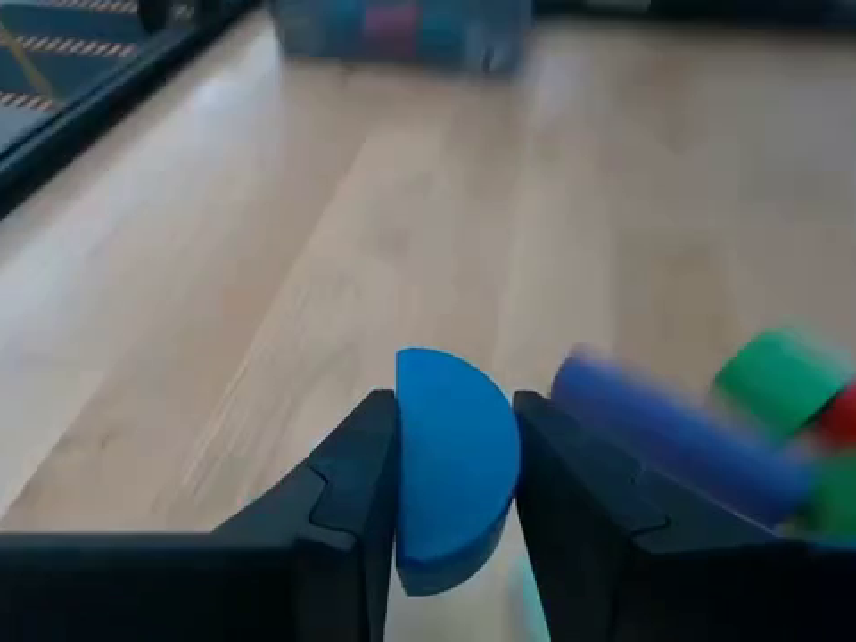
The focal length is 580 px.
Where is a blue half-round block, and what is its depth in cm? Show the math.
Position in the image: (459, 421)
Edges: (458, 359), (458, 584)
Apparent span = 584 - 359 = 225 px
Real span ≈ 3.7 cm
Depth = focal length * real span / apparent span = 580 * 3.7 / 225 = 9.5 cm
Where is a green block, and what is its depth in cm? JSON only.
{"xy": [780, 380], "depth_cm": 19.5}
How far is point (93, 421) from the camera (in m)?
0.205
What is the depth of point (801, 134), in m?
0.344
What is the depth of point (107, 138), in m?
0.348
